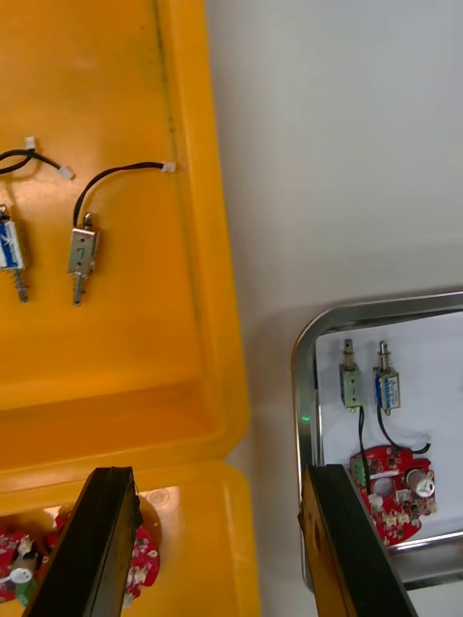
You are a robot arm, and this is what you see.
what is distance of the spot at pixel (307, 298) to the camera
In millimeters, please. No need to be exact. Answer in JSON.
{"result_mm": 277}
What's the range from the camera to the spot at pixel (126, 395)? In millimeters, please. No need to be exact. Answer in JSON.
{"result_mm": 271}
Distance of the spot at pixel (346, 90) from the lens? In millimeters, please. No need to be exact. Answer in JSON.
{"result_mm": 248}
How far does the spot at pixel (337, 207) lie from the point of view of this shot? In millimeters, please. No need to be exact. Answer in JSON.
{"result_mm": 265}
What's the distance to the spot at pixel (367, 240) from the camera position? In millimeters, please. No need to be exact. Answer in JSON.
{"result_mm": 273}
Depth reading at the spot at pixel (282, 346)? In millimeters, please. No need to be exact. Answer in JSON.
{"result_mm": 284}
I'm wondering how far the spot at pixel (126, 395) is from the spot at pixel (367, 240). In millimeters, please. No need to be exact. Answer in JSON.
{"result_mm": 205}
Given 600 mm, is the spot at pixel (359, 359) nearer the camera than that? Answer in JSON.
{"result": true}
